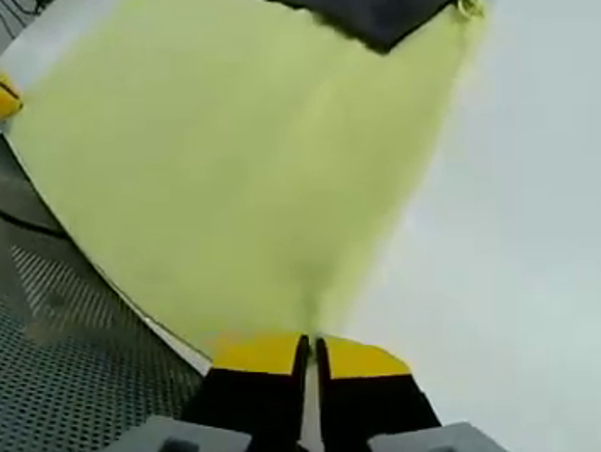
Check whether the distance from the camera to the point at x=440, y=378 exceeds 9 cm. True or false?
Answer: true
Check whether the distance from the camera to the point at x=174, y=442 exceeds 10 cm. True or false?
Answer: false
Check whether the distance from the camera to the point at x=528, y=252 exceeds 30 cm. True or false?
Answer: false
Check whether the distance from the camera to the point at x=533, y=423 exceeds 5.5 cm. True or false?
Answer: true
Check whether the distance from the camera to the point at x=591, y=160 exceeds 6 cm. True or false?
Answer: true
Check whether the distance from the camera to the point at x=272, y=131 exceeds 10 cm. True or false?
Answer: true
